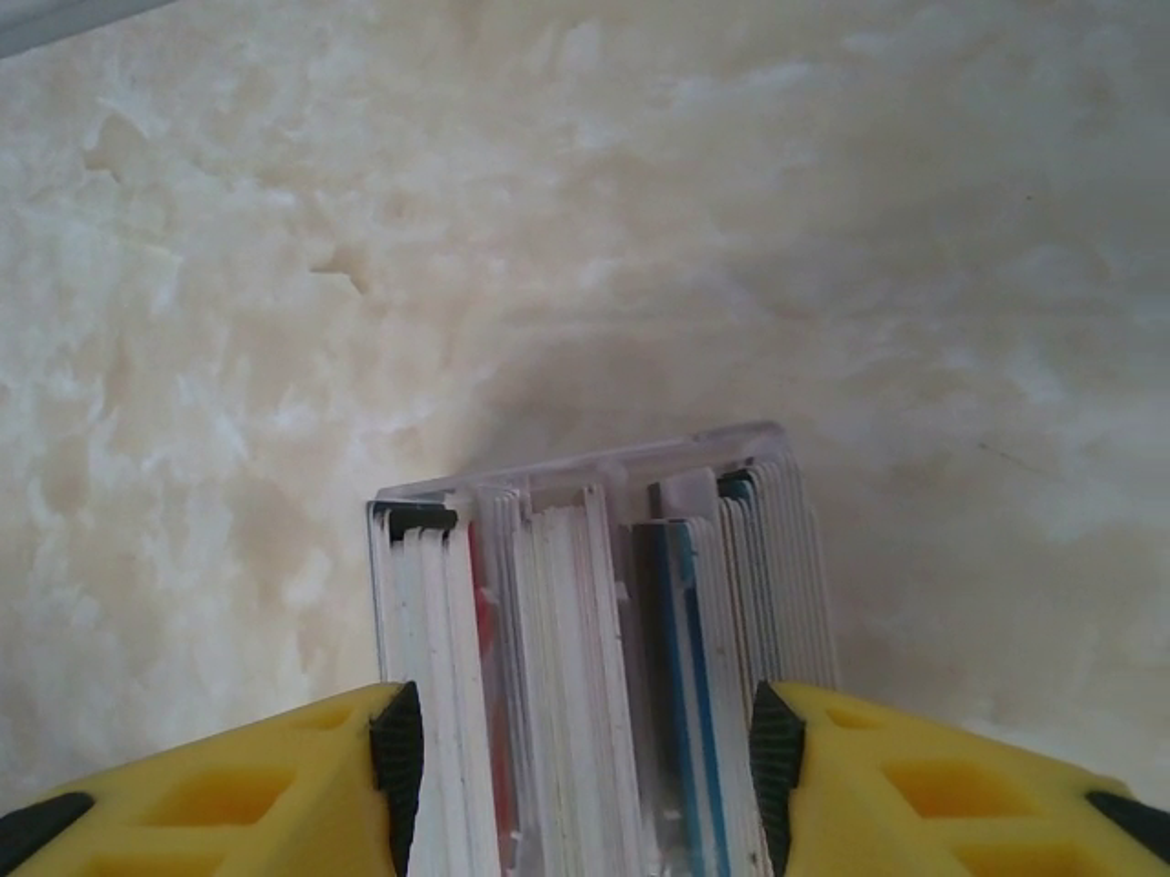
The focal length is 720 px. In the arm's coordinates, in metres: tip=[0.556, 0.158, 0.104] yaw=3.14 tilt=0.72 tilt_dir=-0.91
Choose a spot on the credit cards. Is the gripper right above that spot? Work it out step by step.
Credit cards: at (585, 622)
Where the gripper would land: (673, 673)
Error right in the picture ≈ -0.015 m
Error up in the picture ≈ 0.008 m
Picture right, in the arm's axes = (cos(yaw), sin(yaw)) = (cos(3.14), sin(3.14)) = (-1.000, 0.002)
Picture up, in the arm's axes = (-sin(yaw), cos(yaw)) = (-0.002, -1.000)
Move = error right × picture right + error up × picture up = -0.015 × (-1.000, 0.002) + 0.008 × (-0.002, -1.000) = (0.015, -0.008) m
New position = tip + move = (0.556, 0.158) + (0.015, -0.008) = (0.571, 0.150) m
Length of the move = √(0.015² + (-0.008)²) = 0.017 m
Lined up (within 0.02 m)? 0.017 < 0.02, so yes
